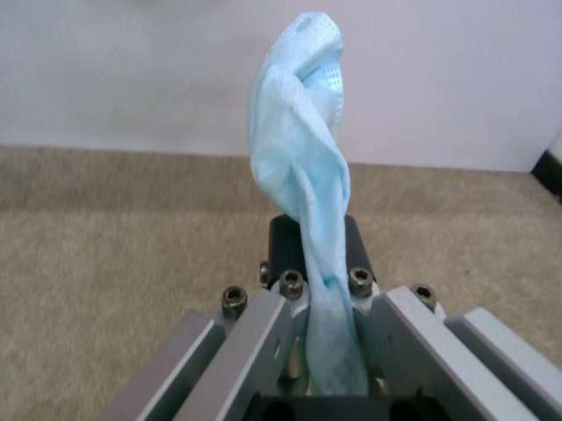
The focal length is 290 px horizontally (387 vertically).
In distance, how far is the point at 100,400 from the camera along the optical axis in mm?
287

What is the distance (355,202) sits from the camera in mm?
493

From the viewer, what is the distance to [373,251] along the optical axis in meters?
0.431

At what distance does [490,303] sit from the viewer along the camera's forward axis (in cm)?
41.8
